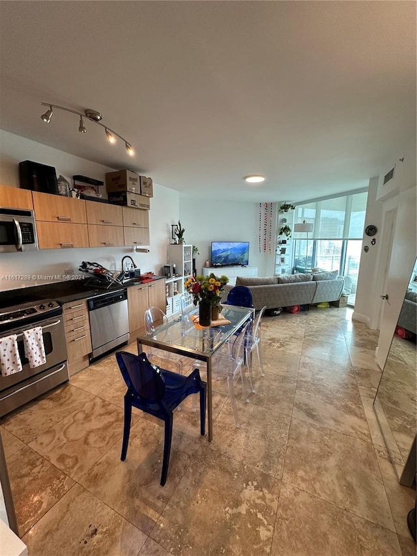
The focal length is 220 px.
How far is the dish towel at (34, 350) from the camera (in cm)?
205.5
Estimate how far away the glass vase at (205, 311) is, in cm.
215.8
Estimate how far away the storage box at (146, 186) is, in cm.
362.6
